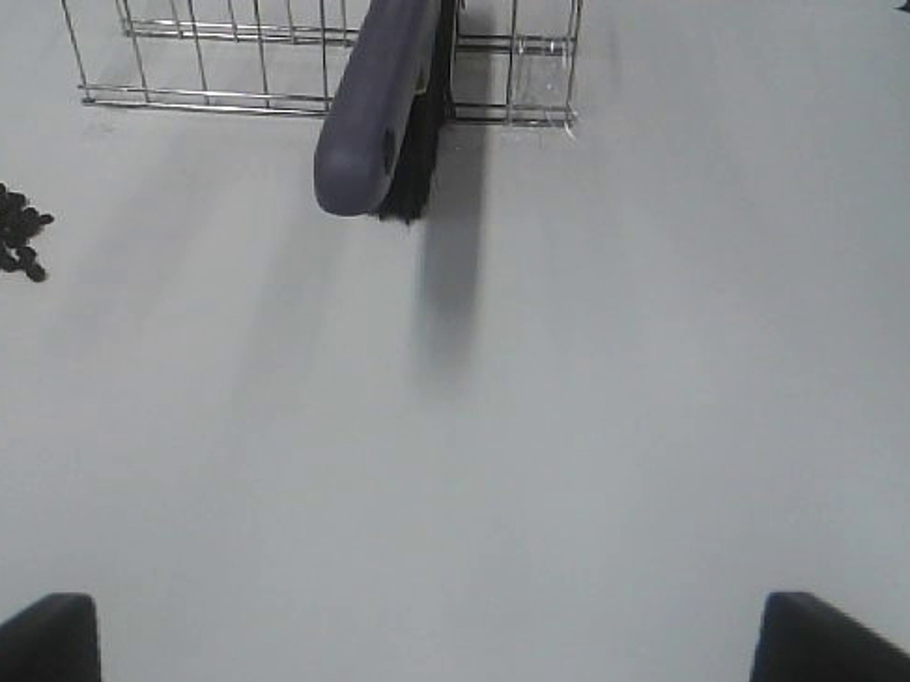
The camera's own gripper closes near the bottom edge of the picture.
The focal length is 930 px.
lateral correction for the brush handle = Left.
Wrist-cam up/down from the tool axis toward the brush handle = Up.
camera range to the brush handle = 13 inches.
